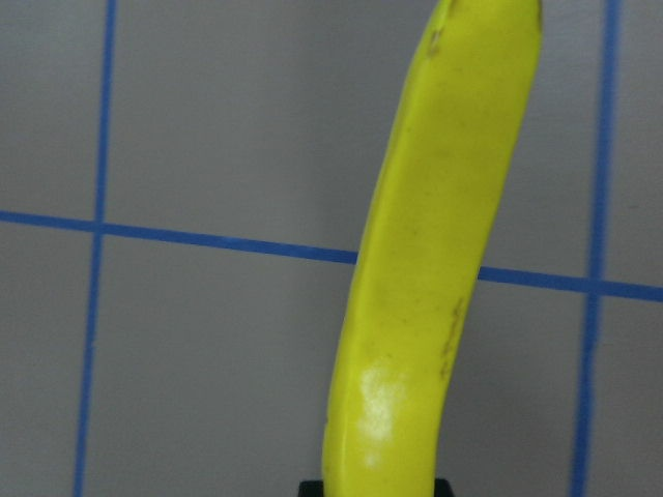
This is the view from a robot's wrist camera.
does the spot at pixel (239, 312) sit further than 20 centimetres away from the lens Yes.
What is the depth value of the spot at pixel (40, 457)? ~43.4 centimetres.
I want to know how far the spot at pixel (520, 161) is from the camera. ~33.7 centimetres.
